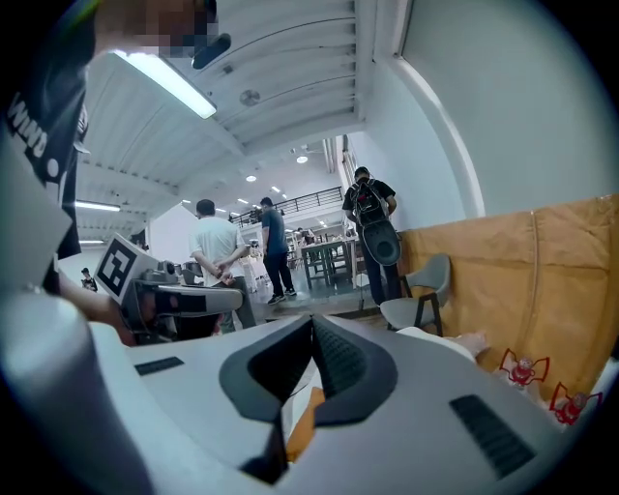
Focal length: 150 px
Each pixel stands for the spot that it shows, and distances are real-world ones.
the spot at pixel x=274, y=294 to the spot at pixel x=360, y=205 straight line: 6.1 feet
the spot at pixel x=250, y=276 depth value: 10.2 feet
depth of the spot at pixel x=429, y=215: 3.3 feet
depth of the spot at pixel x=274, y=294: 7.5 feet
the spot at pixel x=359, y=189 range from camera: 4.8 feet
